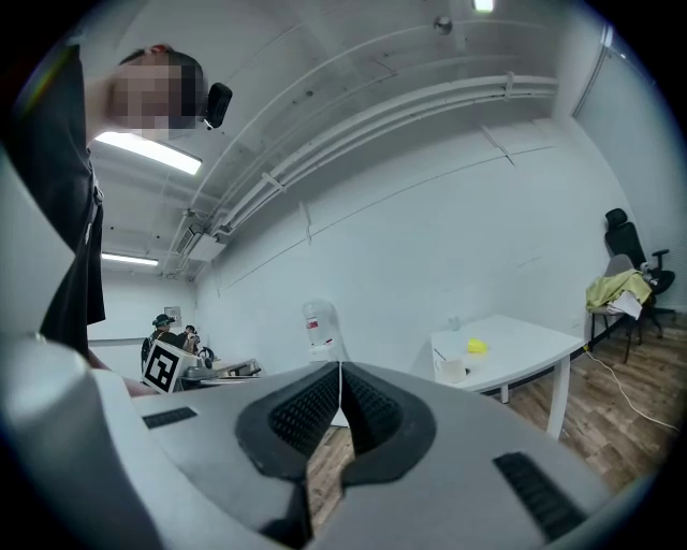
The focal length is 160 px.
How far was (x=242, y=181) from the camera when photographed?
1744 mm

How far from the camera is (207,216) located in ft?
6.74

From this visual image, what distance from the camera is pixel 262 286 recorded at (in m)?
2.12

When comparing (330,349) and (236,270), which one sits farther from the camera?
(236,270)

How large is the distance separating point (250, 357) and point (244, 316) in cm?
64.2

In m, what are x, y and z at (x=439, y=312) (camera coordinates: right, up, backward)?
(0.813, -0.321, -1.253)

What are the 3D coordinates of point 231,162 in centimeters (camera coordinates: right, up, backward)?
(-159.6, 158.0, -174.5)

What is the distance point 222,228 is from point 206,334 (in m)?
2.48

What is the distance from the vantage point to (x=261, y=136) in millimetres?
1540

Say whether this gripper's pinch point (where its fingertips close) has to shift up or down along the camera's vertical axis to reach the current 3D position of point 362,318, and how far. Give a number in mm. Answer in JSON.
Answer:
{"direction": "down", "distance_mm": 370}

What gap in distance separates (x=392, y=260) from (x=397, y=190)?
733mm

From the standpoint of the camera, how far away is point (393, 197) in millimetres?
1516

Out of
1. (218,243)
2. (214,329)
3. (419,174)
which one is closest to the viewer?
(419,174)

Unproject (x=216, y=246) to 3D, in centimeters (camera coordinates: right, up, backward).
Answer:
(-215.9, 47.3, -230.1)

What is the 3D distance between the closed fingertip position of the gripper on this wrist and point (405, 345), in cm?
147.3

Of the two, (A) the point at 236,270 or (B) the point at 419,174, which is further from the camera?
(A) the point at 236,270

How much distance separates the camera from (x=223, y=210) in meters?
1.89

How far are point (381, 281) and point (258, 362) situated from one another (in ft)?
6.93

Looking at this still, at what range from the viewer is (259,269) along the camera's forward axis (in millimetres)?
2187

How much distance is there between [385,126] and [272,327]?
2676mm

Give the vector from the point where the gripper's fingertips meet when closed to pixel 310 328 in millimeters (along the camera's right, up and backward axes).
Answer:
(-312, -456, -1373)

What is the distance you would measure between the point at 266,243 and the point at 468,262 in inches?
95.00

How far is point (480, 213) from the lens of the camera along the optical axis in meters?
1.16

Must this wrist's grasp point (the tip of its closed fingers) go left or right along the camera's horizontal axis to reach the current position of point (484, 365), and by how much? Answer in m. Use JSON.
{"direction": "right", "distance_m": 0.554}

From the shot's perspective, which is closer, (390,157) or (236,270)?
(390,157)

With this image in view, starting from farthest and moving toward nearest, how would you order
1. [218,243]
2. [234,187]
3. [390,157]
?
[218,243]
[234,187]
[390,157]

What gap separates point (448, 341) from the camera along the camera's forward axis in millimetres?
896
